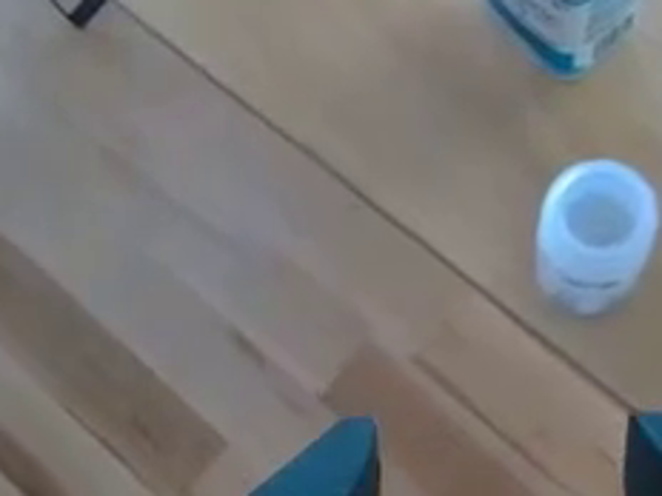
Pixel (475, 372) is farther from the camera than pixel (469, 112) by 12.3 cm.
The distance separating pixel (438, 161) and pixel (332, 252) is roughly 16.1 cm.
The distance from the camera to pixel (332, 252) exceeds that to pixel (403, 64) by 14.1 cm.
